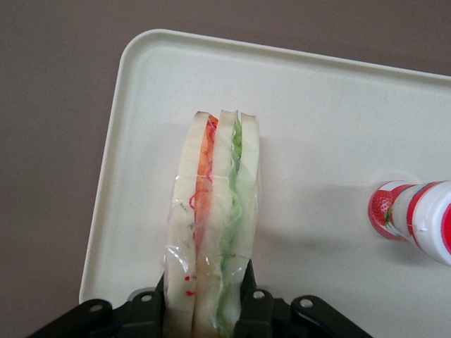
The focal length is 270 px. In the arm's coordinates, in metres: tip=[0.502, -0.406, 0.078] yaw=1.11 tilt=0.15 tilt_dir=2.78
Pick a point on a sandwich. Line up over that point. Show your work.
Sandwich: at (215, 211)
Spot straight below the gripper: (207, 260)
Error right in the picture ≈ 0.007 m
Error up in the picture ≈ 0.035 m
Picture right, in the arm's axes = (cos(yaw), sin(yaw)) = (cos(1.11), sin(1.11)) = (0.445, 0.896)
Picture up, in the arm's axes = (-sin(yaw), cos(yaw)) = (-0.896, 0.445)
Move = error right × picture right + error up × picture up = 0.007 × (0.445, 0.896) + 0.035 × (-0.896, 0.445) = (-0.028, 0.022) m
Goal = tip + move = (0.502, -0.406) + (-0.028, 0.022) = (0.474, -0.384) m
Distance to move = √((-0.028)² + 0.022²) = 0.036 m
Lined up before the move (within 0.02 m)? 0.036 ≥ 0.02, so no
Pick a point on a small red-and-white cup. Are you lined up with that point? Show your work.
Small red-and-white cup: at (415, 219)
Spot straight below the gripper: (207, 260)
Error right in the picture ≈ 0.128 m
Error up in the picture ≈ 0.021 m
Picture right, in the arm's axes = (cos(yaw), sin(yaw)) = (cos(1.11), sin(1.11)) = (0.445, 0.896)
Picture up, in the arm's axes = (-sin(yaw), cos(yaw)) = (-0.896, 0.445)
Move = error right × picture right + error up × picture up = 0.128 × (0.445, 0.896) + 0.021 × (-0.896, 0.445) = (0.038, 0.124) m
Goal = tip + move = (0.502, -0.406) + (0.038, 0.124) = (0.540, -0.282) m
Distance to move = √(0.038² + 0.124²) = 0.130 m
Lined up (within 0.02 m)? 0.130 ≥ 0.02, so no
